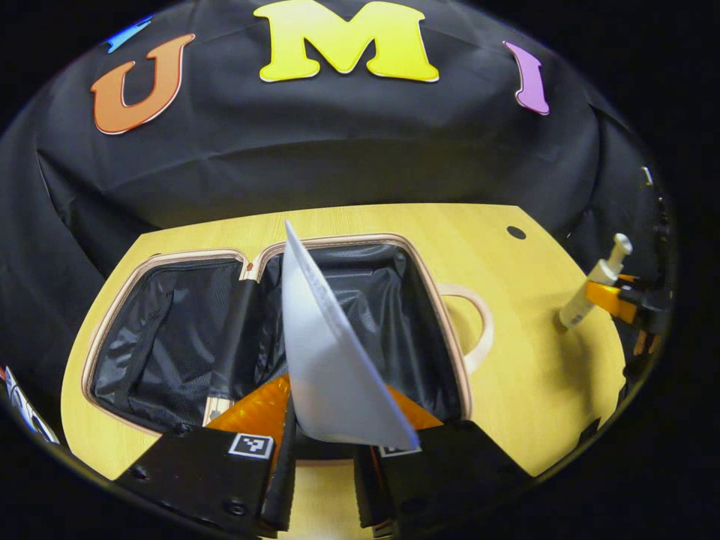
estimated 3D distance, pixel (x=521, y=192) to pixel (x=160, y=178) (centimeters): 93.9
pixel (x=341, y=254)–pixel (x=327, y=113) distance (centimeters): 31.0
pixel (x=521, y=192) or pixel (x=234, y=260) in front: pixel (x=234, y=260)
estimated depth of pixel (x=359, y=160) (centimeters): 44.4
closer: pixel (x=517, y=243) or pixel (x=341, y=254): pixel (x=341, y=254)
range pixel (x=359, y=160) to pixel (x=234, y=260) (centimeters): 32.9
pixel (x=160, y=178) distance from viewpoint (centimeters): 37.1
